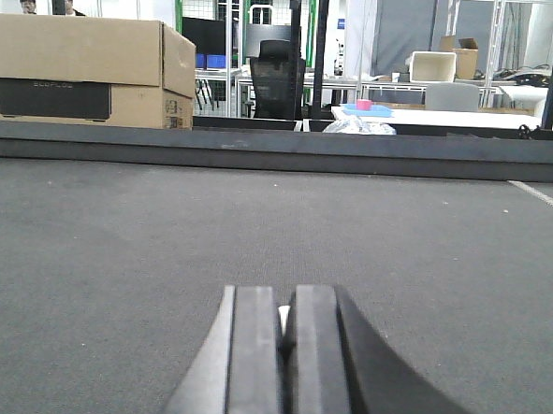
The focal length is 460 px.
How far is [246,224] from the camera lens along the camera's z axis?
0.694 metres

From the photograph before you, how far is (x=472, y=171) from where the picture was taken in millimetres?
1011

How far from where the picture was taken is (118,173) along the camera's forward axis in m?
0.927

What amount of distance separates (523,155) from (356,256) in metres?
0.621

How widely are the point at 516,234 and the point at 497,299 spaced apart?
0.231m

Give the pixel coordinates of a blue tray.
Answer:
(367, 112)

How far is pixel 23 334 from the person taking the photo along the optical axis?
1.357 ft

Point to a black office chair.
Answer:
(273, 78)

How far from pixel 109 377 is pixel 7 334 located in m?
0.117

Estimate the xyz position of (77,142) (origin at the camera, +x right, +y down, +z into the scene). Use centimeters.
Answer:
(-43.4, -14.1, 101.9)

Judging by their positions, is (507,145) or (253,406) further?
(507,145)

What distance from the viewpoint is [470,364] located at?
0.396 m

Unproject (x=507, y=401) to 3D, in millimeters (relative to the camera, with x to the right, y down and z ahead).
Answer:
(175, 147, 355)

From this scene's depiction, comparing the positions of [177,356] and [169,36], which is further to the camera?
[169,36]

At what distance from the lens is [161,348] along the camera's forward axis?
402 mm

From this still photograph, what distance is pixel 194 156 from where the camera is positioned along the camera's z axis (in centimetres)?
101.1

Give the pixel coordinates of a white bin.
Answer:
(433,65)

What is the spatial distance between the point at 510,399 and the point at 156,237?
17.75 inches

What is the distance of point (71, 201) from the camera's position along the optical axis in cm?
75.6

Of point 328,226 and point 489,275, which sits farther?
point 328,226
